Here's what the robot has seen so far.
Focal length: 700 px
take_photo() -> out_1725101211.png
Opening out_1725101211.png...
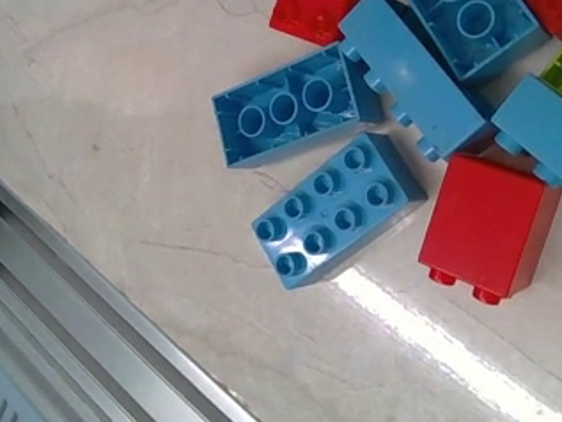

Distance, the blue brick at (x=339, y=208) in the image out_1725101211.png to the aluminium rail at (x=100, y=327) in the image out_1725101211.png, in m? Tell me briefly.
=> About 0.165 meters apart.
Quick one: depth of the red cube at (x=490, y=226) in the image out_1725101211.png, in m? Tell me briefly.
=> I'd say 0.221 meters.
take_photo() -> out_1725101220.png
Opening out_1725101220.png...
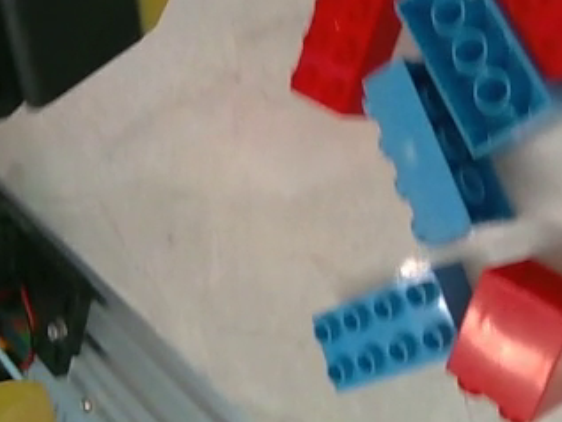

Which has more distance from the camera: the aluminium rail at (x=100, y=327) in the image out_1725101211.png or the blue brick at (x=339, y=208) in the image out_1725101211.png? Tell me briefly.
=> The aluminium rail, it's more distant.
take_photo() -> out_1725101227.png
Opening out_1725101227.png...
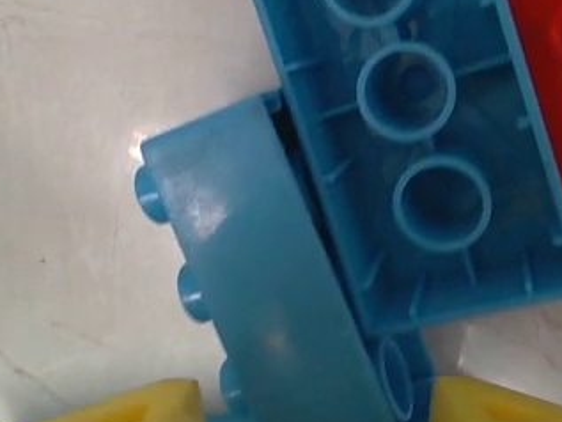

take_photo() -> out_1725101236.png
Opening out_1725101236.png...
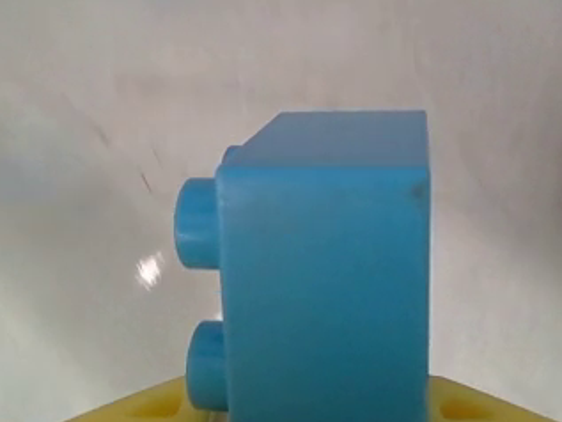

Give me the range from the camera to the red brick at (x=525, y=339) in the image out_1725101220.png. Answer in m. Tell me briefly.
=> Maybe 0.211 meters.
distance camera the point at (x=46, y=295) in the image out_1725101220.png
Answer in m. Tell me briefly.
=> Roughly 0.462 meters from the viewpoint.
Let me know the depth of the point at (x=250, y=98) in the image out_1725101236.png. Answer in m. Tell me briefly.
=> Roughly 0.209 meters.
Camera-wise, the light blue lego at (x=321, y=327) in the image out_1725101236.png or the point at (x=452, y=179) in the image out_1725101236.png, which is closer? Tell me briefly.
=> That would be the light blue lego at (x=321, y=327) in the image out_1725101236.png.
